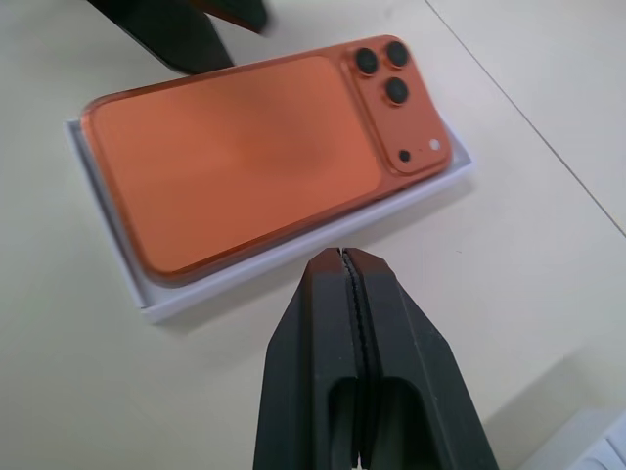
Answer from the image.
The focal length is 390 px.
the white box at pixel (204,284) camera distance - 0.152 meters
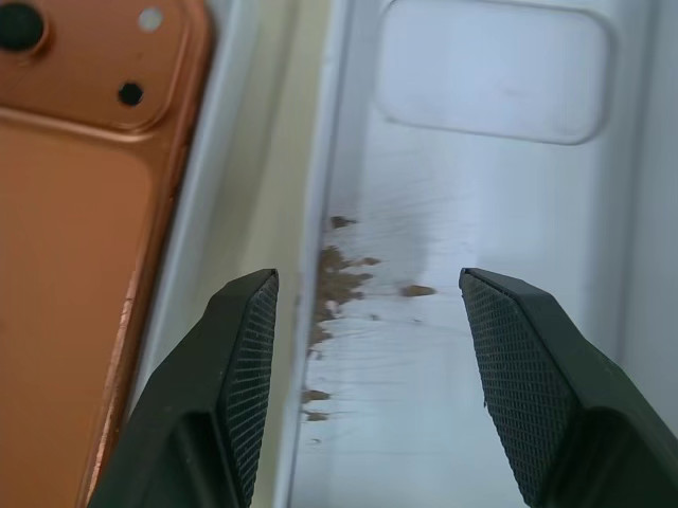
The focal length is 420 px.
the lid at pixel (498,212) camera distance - 0.128 meters
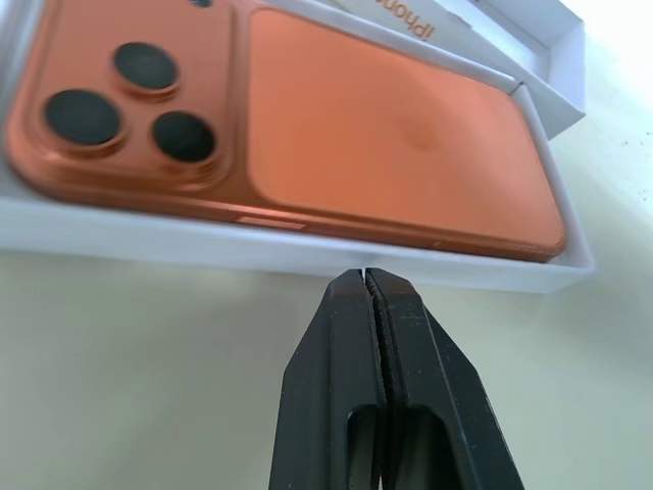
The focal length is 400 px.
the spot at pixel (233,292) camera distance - 0.100 meters
